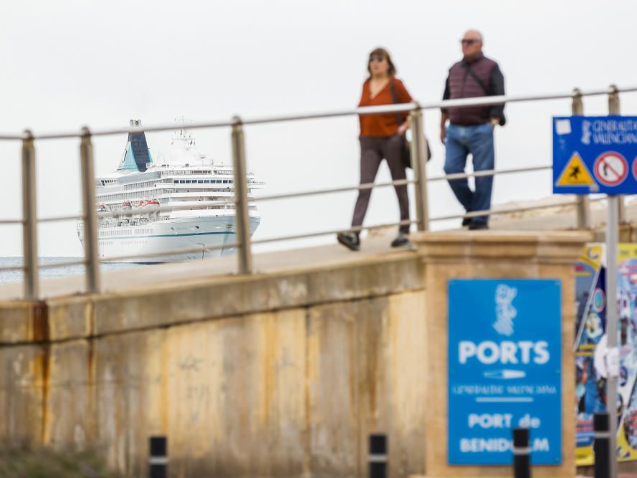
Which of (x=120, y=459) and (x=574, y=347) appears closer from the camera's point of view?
(x=120, y=459)

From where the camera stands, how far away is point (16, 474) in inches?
628

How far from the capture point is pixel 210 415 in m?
18.9

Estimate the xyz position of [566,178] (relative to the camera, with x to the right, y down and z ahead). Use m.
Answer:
(1.78, -0.44, 19.48)

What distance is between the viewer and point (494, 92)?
22.5 metres

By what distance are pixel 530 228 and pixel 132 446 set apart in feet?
22.2

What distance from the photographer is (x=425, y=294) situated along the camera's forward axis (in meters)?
20.2

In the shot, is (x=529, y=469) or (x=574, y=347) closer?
(x=529, y=469)

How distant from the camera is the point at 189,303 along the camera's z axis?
1863 centimetres

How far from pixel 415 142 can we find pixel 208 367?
120 inches

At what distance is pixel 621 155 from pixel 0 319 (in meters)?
4.79

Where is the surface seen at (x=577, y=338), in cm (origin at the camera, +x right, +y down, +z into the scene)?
(215, 82, 2252)

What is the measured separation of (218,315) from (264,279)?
1.65 ft

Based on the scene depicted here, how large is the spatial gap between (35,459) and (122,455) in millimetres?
1932

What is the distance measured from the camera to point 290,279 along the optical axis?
19.3 m

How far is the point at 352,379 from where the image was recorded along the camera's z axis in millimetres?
19780

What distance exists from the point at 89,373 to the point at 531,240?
3607mm

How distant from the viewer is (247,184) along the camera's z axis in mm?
19596

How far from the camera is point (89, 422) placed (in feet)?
59.4

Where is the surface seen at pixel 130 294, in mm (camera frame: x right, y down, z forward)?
(-1261, 369, 18209)
